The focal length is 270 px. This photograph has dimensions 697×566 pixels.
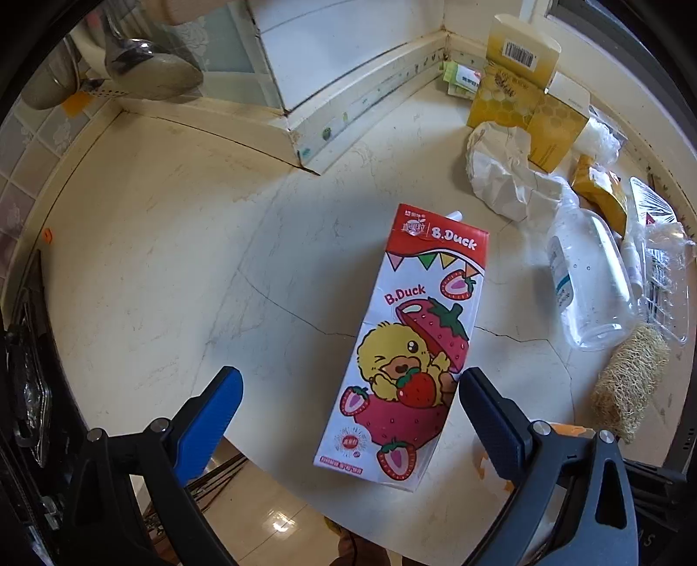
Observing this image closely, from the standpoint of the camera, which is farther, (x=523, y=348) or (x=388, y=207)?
(x=388, y=207)

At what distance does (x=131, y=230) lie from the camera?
196 millimetres

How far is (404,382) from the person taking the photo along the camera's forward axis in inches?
4.21

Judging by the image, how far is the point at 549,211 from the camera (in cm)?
13.3

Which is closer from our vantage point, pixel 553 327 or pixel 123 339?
pixel 553 327

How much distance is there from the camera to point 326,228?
172 mm

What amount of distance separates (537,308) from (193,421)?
0.196m

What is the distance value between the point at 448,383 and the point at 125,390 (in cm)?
24.1

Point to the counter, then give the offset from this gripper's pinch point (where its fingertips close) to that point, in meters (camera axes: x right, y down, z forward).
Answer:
[153,283], offset (-0.157, -0.044, 0.047)

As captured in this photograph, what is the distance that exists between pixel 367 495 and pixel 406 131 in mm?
265

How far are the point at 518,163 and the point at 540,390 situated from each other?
0.154 meters

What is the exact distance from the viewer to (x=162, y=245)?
0.185m

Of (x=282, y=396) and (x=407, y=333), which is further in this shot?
(x=282, y=396)

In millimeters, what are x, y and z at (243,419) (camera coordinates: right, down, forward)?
(-65, 78, 147)

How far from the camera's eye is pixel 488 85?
0.135m

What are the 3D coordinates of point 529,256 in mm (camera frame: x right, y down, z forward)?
(128, -27, 155)

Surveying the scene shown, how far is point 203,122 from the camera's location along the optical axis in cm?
19.7

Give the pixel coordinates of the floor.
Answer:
(270, 518)

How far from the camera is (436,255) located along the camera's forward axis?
11.8 centimetres
